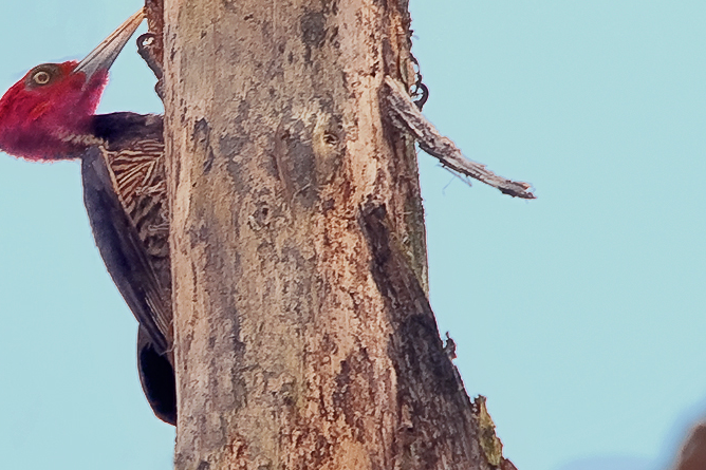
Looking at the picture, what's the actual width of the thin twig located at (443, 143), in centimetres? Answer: It measures about 1.2 cm.
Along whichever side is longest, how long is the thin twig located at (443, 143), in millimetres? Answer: I'd guess 100 mm.
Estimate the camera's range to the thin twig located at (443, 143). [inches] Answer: Approximately 40.3 in.
